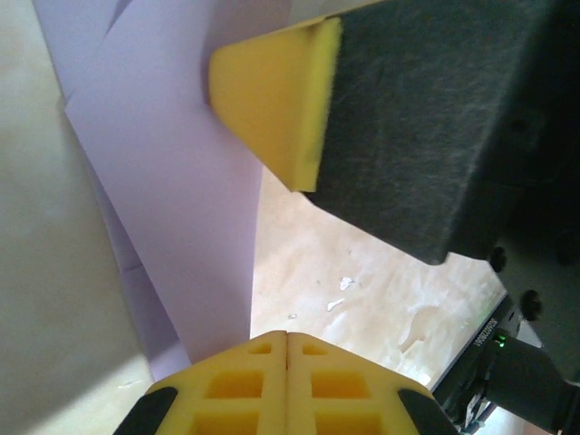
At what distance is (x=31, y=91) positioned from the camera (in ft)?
0.223

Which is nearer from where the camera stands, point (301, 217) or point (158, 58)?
point (158, 58)

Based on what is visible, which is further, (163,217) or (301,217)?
(301,217)

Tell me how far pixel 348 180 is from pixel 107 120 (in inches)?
2.13

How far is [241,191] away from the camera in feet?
0.350

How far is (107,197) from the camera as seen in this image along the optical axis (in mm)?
82

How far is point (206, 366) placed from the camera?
7.2 centimetres

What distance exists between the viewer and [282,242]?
12.4cm

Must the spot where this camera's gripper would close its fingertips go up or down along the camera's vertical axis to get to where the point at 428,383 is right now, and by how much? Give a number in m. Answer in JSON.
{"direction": "down", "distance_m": 0.086}

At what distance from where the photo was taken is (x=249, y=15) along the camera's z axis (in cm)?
9.6

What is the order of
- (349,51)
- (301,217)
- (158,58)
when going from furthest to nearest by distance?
(301,217) > (158,58) > (349,51)

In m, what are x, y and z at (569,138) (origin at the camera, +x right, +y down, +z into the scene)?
(0.056, -0.016, 0.069)

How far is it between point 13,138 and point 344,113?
0.208 feet

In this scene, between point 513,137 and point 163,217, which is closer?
point 513,137

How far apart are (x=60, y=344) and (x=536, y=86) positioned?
0.374ft

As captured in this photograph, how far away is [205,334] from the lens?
0.107 meters

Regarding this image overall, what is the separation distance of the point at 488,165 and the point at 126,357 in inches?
3.84

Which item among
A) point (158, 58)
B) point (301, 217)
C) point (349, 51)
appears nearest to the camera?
point (349, 51)

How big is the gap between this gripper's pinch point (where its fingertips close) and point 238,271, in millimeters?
30

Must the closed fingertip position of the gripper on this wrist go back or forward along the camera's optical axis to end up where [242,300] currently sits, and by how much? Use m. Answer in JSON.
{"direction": "forward", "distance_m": 0.022}

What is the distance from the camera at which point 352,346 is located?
0.172m

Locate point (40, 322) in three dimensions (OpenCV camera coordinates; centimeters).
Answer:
(-5.4, 2.2, 7.8)

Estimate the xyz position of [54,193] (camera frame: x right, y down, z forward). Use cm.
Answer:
(-4.8, -0.6, 7.4)

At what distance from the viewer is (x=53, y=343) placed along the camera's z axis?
81 mm

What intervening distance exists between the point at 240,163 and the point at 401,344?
0.163m

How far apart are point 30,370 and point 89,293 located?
2.0 centimetres

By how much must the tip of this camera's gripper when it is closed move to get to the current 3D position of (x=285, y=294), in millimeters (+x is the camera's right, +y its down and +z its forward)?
(0, -7, 37)
